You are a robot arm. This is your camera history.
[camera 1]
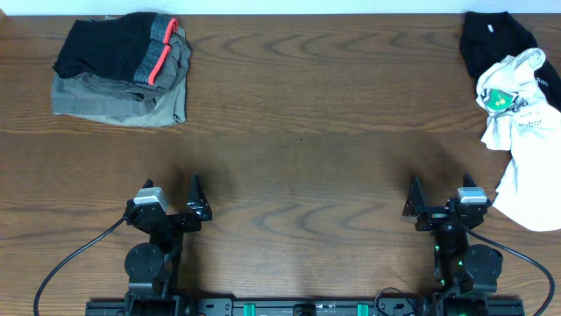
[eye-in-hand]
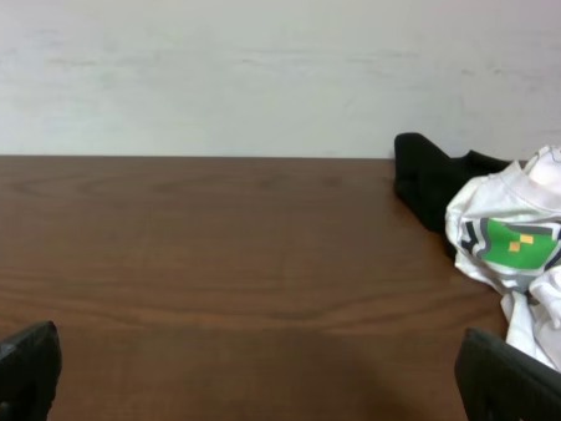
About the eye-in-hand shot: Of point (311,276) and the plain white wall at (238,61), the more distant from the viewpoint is the plain white wall at (238,61).
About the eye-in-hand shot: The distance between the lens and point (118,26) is 52 centimeters.
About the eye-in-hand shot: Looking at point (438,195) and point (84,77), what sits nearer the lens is point (438,195).
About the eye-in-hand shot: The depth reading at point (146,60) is 54 centimeters.
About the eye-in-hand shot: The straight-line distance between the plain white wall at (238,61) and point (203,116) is 9 centimeters.
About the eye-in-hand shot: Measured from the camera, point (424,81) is 57 centimeters away.
